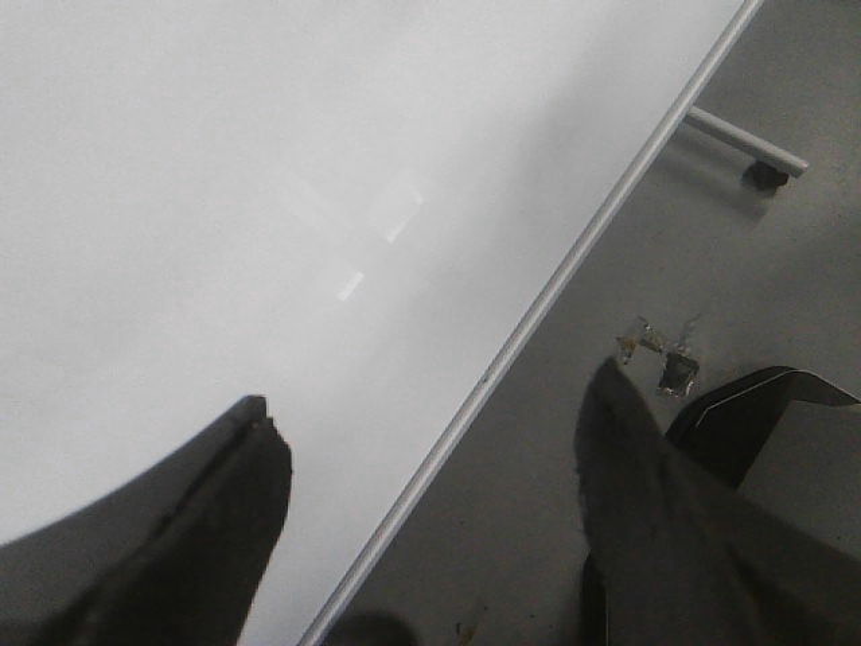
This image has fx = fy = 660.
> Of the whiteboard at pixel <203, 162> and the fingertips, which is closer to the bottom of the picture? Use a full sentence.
The fingertips are nearer the bottom of the picture than the whiteboard at pixel <203, 162>.
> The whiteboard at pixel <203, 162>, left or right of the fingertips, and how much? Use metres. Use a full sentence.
Seen from the wrist camera, the whiteboard at pixel <203, 162> is offset from the fingertips by 0.099 metres left.
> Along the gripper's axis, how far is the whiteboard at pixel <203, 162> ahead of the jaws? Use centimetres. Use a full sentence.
To be level with the whiteboard at pixel <203, 162>, the gripper must still advance 20.5 centimetres.
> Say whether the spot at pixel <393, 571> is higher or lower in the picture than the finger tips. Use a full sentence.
In the picture, the spot at pixel <393, 571> appears lower than the finger tips.
